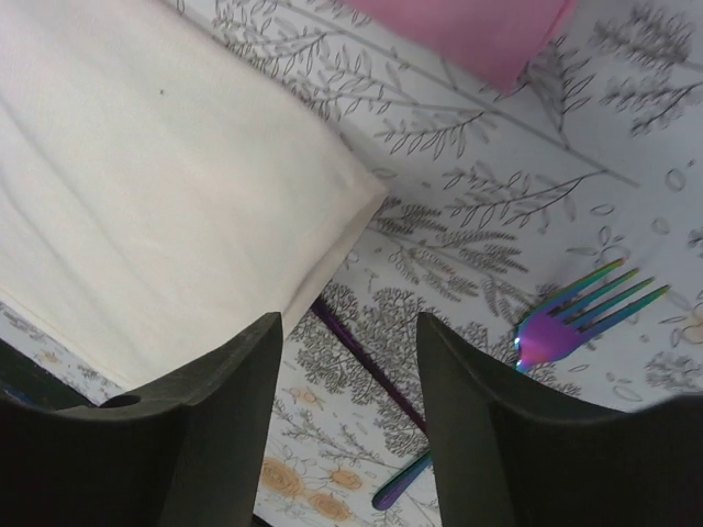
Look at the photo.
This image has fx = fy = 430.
Check: the iridescent metal fork near (x=571, y=318) nearer than 8.9 centimetres to camera? no
what's the gap in depth from the point at (x=625, y=38) to the point at (x=337, y=80)
Use centimeters. Round it. Write numbers in words. three centimetres
Estimate the camera's range to the point at (x=280, y=198). Use centimeters. Round it. Write numbers in words. eighteen centimetres
From where the camera stands, is the point at (x=176, y=130) or the point at (x=247, y=32) closer? the point at (x=247, y=32)
